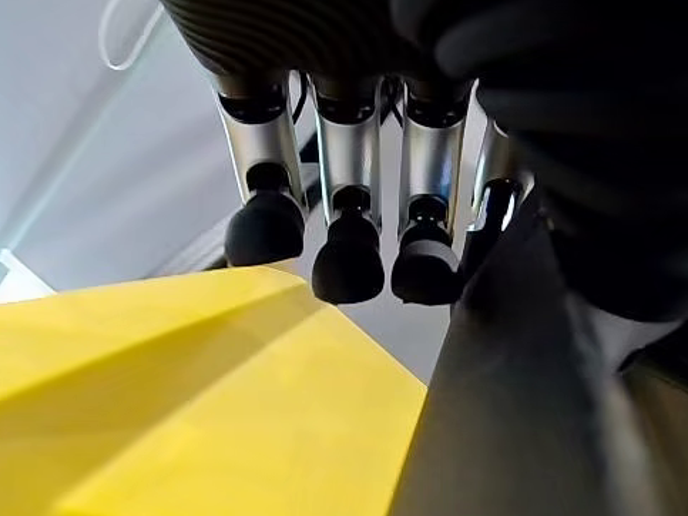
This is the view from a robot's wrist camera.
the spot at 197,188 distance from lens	75 cm
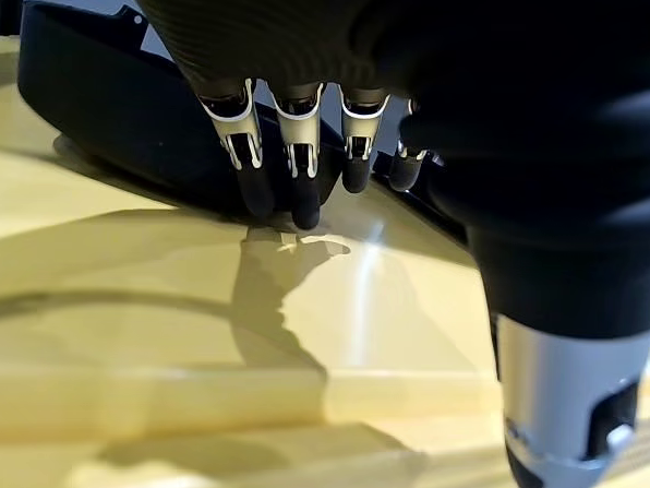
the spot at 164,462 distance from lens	8 cm
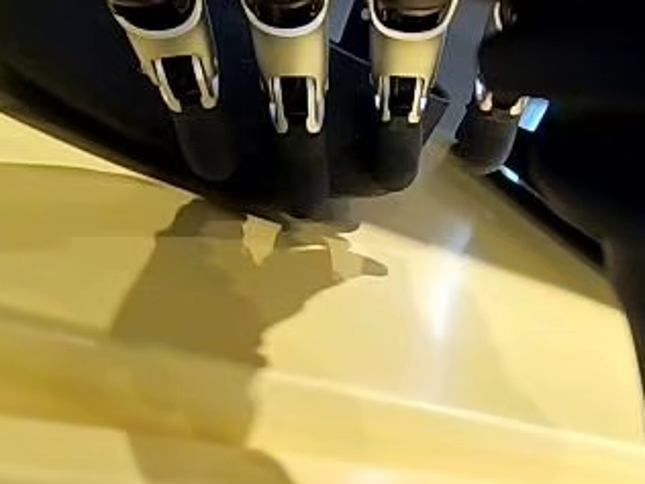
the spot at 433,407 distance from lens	12 cm
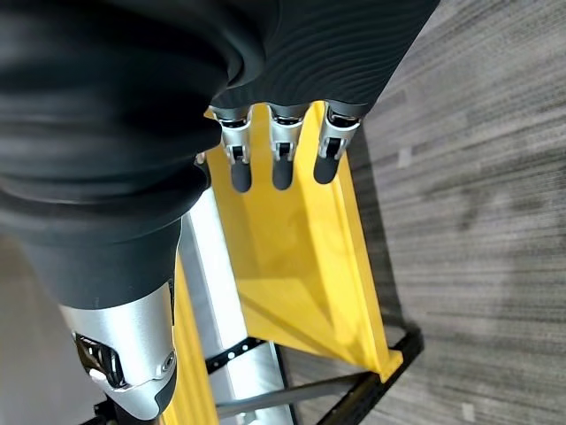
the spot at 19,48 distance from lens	4 cm
